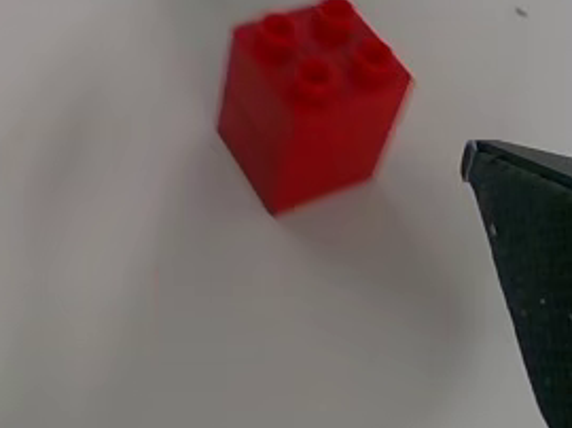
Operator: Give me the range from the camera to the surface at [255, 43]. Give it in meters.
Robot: 0.192 m
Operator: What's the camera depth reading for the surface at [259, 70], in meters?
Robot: 0.189 m
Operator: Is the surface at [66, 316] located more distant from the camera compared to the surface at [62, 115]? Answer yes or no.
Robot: No
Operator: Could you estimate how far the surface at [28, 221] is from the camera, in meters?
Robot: 0.197 m
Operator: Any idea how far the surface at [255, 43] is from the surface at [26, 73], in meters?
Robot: 0.072 m
